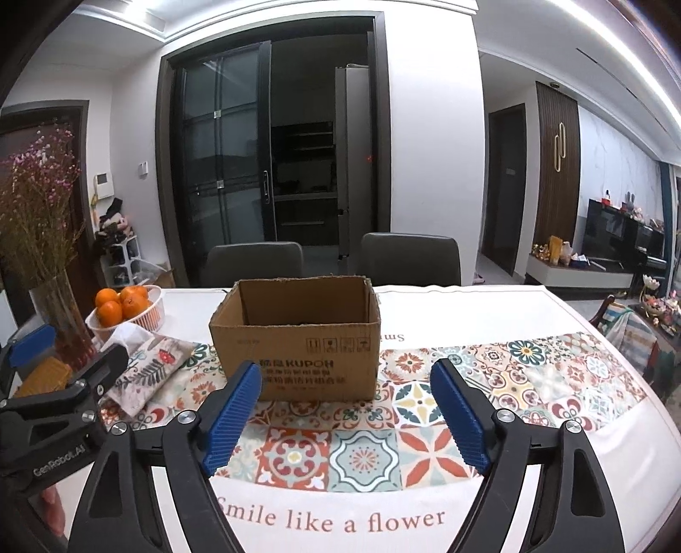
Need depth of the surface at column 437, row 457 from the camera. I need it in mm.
Approximately 282 mm.
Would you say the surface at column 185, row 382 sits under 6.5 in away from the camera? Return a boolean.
False
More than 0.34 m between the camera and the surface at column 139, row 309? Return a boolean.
True
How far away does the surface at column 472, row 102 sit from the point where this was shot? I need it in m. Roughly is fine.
Approximately 1.12 m.
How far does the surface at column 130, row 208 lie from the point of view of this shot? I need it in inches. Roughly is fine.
Approximately 56 in.
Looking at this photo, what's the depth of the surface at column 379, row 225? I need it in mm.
Approximately 1561 mm.
